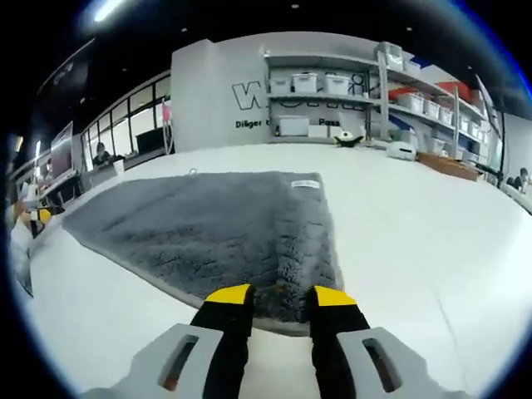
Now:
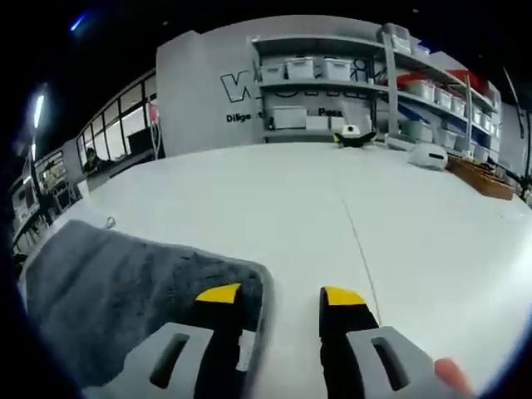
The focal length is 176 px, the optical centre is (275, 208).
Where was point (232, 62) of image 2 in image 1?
[243, 73]
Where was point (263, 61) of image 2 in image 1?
[271, 74]
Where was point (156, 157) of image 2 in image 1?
[168, 155]
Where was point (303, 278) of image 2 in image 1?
[328, 177]
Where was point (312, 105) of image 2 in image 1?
[314, 116]
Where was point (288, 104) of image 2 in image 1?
[292, 114]
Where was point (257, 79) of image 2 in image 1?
[266, 90]
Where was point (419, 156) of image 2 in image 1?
[392, 151]
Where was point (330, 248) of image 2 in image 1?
[336, 173]
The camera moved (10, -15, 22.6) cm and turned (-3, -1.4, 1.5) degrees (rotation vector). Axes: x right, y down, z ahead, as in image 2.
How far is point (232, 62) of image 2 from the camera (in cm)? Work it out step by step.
Match in image 1: (243, 73)
Lens distortion: too large to triangulate
Estimated depth ≈ 177.2 cm
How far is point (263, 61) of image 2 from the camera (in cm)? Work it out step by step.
Match in image 1: (271, 74)
Lens distortion: too large to triangulate
Estimated depth ≈ 172.7 cm
